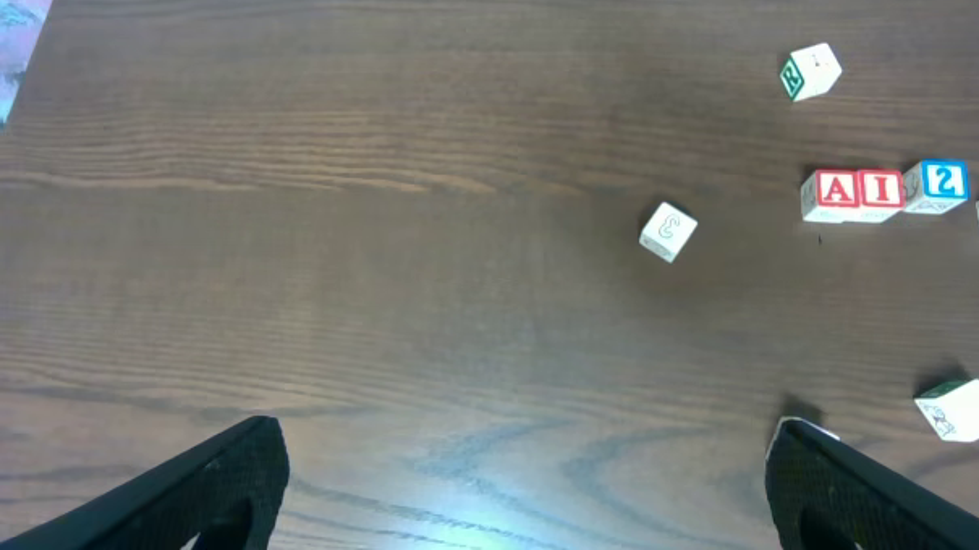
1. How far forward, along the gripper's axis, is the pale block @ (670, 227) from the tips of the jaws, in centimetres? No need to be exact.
~29 cm
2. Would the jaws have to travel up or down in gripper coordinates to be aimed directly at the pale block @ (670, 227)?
Down
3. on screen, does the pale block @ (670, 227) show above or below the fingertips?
Above
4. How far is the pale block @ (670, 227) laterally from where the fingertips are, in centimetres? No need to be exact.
Right 11 cm
